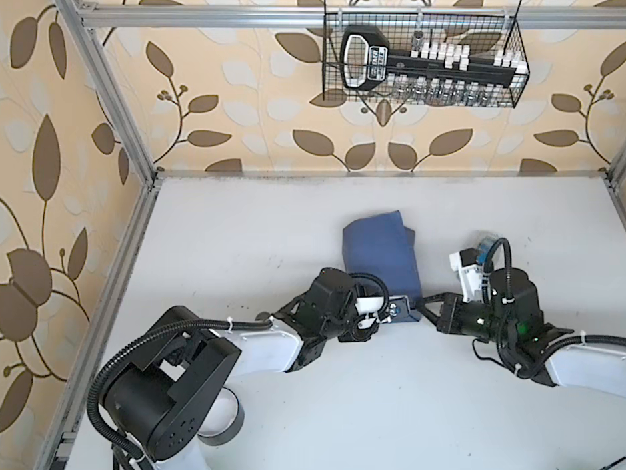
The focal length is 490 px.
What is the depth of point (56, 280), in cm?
90.8
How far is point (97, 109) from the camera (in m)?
1.068
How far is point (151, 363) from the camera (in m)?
0.495
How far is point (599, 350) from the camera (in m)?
0.586
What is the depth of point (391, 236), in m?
1.019
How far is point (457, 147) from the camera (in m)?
1.202
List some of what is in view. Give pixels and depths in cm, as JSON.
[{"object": "grey duct tape roll", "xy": [226, 422], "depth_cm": 81.0}, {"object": "black socket set rail", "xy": [367, 57], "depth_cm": 85.0}]
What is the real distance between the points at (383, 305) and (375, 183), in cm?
48.9
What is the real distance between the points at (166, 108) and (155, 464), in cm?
83.1
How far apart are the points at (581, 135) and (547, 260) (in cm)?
33.6
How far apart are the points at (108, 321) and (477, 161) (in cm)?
91.7
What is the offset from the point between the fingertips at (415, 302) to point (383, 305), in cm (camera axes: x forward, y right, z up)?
-9.5, -6.5, 1.1
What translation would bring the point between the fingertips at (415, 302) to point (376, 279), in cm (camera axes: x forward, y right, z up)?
-7.9, -7.5, 5.1
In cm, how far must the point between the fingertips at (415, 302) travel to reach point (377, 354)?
13.1
